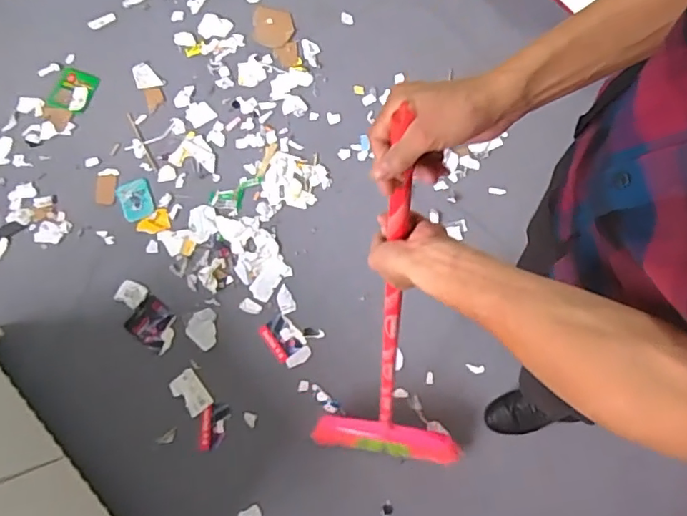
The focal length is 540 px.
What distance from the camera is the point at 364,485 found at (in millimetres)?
1380

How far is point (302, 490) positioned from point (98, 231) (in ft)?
2.695

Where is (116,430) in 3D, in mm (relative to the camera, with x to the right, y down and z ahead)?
(-510, 382, 1369)

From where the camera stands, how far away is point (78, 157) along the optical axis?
1.502m

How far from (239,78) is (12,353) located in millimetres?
880

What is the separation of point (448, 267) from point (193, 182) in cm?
111.2

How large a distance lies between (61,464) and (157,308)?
0.368 m

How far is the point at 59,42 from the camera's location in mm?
1546

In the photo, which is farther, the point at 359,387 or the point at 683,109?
the point at 359,387

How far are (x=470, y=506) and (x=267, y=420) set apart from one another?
1.741 feet

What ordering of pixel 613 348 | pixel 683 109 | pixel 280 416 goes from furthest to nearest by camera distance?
pixel 280 416
pixel 613 348
pixel 683 109

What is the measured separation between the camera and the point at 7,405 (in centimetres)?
131.7

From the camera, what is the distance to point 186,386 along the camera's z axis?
140.1 centimetres

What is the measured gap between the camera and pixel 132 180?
4.879 ft

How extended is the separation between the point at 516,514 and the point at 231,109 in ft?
4.164

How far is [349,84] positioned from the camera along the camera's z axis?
4.832ft

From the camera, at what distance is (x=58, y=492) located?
1.241 meters

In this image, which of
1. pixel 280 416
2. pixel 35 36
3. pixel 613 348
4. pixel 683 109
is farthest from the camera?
pixel 35 36

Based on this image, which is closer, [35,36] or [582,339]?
[582,339]

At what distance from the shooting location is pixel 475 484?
4.492ft

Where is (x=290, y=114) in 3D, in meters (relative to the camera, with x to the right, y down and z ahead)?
(-0.142, -0.401, 1.480)

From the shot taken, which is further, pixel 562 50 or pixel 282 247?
pixel 282 247

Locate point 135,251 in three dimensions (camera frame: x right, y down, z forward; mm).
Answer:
(-521, -26, 1454)
